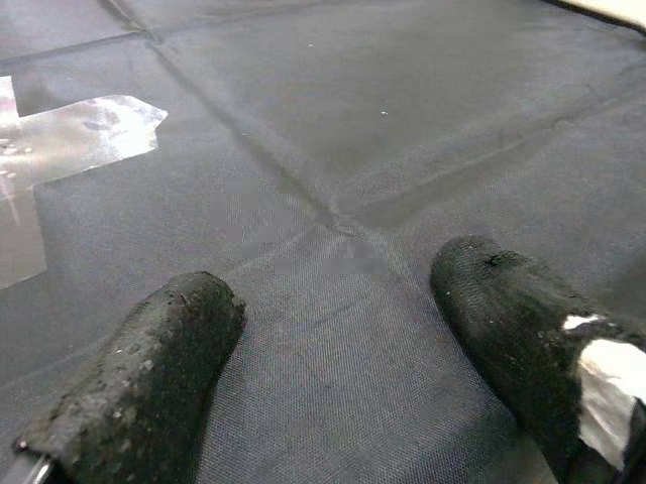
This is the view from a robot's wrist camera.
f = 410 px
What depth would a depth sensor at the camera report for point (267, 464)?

3.3 inches

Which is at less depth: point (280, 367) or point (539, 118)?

Point (280, 367)

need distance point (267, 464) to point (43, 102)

7.7 inches

